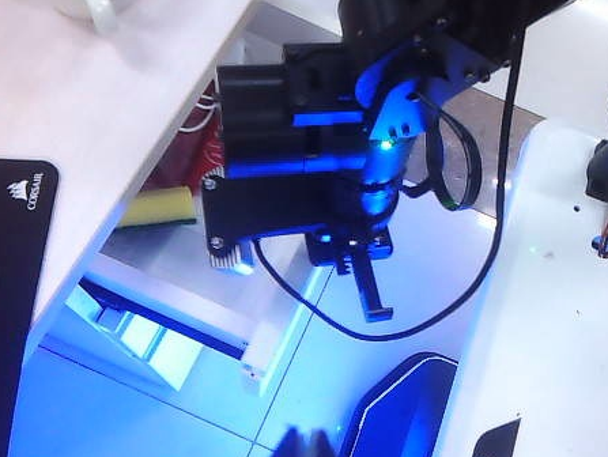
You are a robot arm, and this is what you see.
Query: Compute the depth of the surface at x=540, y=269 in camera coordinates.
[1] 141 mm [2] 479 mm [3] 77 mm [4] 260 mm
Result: [2] 479 mm
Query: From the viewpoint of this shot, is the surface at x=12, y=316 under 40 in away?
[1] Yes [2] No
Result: [1] Yes
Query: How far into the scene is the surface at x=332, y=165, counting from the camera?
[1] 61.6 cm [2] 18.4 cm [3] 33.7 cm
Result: [3] 33.7 cm
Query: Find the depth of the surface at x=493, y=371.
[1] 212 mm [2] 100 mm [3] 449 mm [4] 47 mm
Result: [3] 449 mm
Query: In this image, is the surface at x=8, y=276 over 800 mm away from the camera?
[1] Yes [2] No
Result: [2] No
